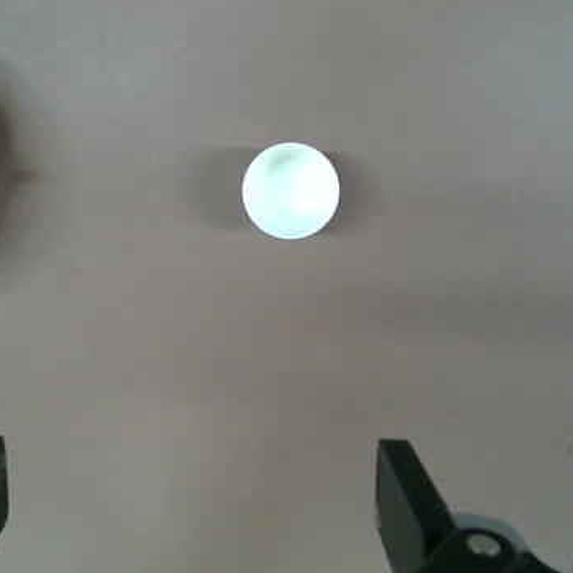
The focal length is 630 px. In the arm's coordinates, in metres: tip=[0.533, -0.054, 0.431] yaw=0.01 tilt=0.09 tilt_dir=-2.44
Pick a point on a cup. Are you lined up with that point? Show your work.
Cup: at (292, 189)
Spot straight below the gripper: (252, 233)
Error right in the image ≈ 0.036 m
Error up in the image ≈ 0.047 m
Image right, in the arm's axes = (cos(yaw), sin(yaw)) = (cos(0.01), sin(0.01)) = (1.000, 0.010)
Image up, in the arm's axes = (-sin(yaw), cos(yaw)) = (-0.010, 1.000)
Move = error right × image right + error up × image up = 0.036 × (1.000, 0.010) + 0.047 × (-0.010, 1.000) = (0.036, 0.047) m
New position = tip + move = (0.533, -0.054) + (0.036, 0.047) = (0.569, -0.007) m
Distance to move = √(0.036² + 0.047²) = 0.059 m
Lined up (within 0.02 m)? 0.059 ≥ 0.02, so no
